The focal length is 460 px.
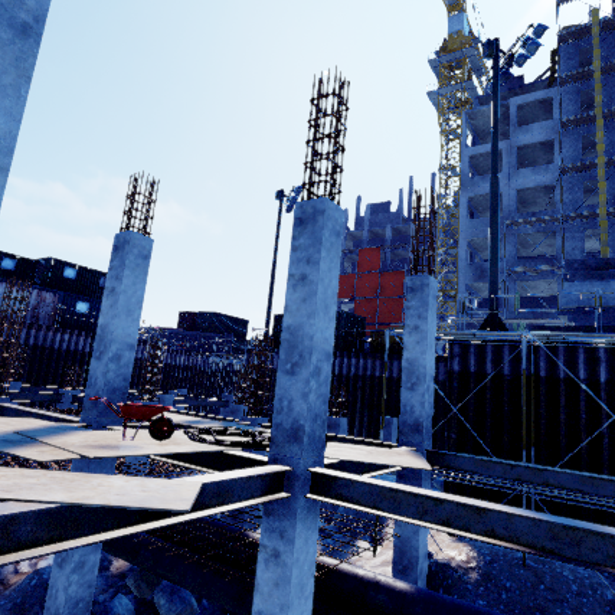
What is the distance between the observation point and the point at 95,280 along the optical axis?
3575cm

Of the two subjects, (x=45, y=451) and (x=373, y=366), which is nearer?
(x=45, y=451)

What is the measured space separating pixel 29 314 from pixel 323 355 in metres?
28.5

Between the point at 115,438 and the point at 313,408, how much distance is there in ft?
10.5

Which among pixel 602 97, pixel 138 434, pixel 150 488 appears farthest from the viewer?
pixel 602 97

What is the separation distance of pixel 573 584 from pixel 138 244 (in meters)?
12.8

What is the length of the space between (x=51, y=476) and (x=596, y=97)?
42.0m

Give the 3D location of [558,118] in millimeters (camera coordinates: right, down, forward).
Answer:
(20857, -15718, 37643)

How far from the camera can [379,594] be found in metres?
8.06

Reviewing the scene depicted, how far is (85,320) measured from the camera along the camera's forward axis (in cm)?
3248

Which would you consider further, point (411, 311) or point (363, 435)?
point (363, 435)

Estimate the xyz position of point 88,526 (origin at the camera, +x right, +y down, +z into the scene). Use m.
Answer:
(-1.99, 1.98, 4.28)

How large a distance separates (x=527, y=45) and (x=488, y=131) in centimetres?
3176

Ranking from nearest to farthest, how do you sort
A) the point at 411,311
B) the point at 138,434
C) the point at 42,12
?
the point at 42,12 → the point at 138,434 → the point at 411,311

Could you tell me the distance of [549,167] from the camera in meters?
37.3

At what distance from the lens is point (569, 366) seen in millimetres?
13360

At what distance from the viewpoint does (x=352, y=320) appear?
95.0 feet

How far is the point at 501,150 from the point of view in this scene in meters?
40.9

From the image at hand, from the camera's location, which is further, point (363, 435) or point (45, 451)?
point (363, 435)

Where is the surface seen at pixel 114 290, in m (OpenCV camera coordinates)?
(-4.17, -0.39, 10.00)

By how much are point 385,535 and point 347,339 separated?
1280 cm

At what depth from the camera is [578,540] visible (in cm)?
495

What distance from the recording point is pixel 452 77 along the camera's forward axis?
183ft
